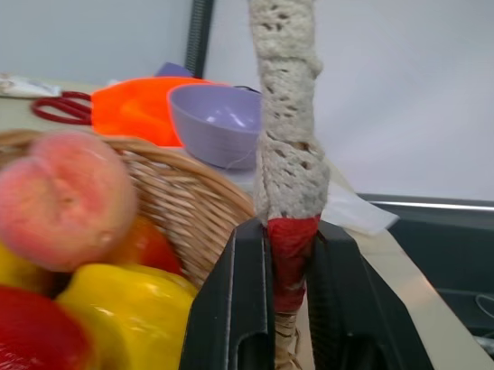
[request] In the real world, how wide is the peach at [60, 205]? Answer in a sentence.
[reply] The width across the peach at [60, 205] works out to 0.071 m.
[request] Guess how far the peach at [60, 205] is from the lens. Answer in a sentence.
[reply] Relative to the camera, the peach at [60, 205] sits at a depth of 0.173 m.
